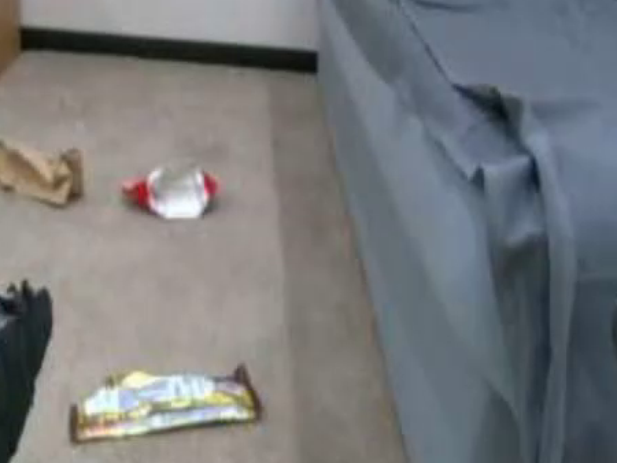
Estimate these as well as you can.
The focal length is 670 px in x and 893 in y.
Give the depth of the spot at pixel (595, 147) relative to the camera. Give it in centimeters. Roughly is fine. Write numbers in words.
Forty-seven centimetres
Determine whether the spot at pixel (458, 454) or the spot at pixel (8, 18) is closer to the camera.
The spot at pixel (458, 454)
Distance of the spot at pixel (8, 18) relative to the spot at pixel (458, 454) in centimeters? Roughly is fine. Write numbers in words.
One hundred fifty-nine centimetres
